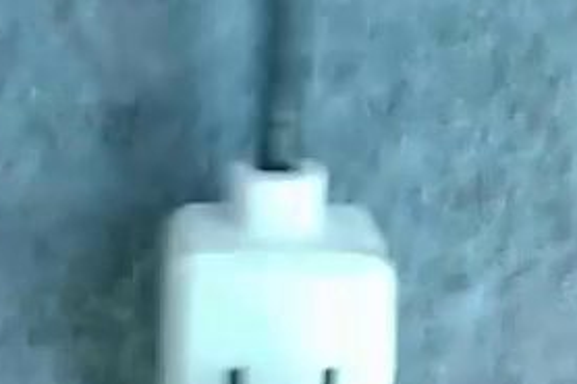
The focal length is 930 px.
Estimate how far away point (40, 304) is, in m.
0.137
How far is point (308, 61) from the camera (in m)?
0.127
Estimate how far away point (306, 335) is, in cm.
11.8
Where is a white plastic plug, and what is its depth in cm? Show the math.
Position in the image: (279, 302)
Edge pixels: (164, 306), (394, 315)
Size in pixels = √((394 - 164)² + (315 - 306)²) = 230 px
Physical size ≈ 2.9 cm
Depth = focal length × physical size / size in pixels = 930 × 2.9 / 230 = 11.7 cm
